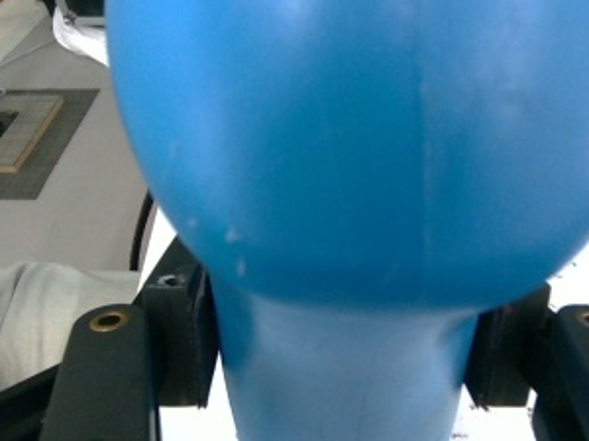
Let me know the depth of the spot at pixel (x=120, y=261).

110.7 centimeters

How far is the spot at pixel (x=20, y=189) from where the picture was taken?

128.0 centimeters

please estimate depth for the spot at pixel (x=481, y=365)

7.7 centimeters

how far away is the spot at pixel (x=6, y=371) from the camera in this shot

36.6 centimeters

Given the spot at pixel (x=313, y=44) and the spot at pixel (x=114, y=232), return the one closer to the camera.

the spot at pixel (x=313, y=44)

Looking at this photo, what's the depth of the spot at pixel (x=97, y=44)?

172.7 centimeters

